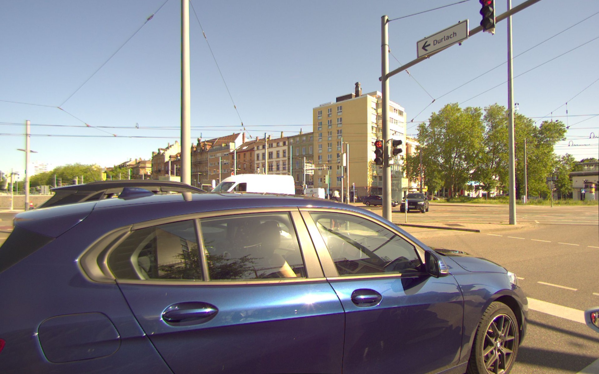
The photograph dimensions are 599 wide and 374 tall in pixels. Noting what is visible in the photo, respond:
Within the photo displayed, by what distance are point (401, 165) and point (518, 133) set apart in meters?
22.8

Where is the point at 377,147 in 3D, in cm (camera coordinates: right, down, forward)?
(251, -133, 1020)

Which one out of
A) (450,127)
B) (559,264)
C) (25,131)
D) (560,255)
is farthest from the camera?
(450,127)

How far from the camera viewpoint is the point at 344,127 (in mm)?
71496

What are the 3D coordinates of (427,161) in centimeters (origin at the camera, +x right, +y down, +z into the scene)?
(2650, -569, 6495)

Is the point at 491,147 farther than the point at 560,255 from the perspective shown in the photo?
Yes

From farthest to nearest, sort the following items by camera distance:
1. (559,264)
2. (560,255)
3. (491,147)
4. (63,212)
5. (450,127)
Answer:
(491,147) → (450,127) → (560,255) → (559,264) → (63,212)

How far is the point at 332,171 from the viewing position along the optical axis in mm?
73881

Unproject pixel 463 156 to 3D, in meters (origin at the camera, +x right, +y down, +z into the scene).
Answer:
(32.65, -6.30, 61.89)

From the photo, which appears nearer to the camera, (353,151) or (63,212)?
(63,212)

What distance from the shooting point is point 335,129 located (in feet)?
241

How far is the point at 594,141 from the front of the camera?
79.1ft

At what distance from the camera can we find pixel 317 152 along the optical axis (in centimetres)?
7719

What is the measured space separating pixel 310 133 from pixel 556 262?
7399 centimetres

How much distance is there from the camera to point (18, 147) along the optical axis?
80.5 ft

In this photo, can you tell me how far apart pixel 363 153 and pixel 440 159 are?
19770 millimetres

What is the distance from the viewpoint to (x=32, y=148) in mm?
25689

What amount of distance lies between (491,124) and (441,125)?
11.3 m

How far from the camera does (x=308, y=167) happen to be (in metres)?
48.4

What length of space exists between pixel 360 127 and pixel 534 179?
121ft

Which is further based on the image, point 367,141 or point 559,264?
point 367,141

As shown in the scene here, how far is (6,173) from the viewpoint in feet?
86.5

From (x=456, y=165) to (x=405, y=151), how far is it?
10.5 m
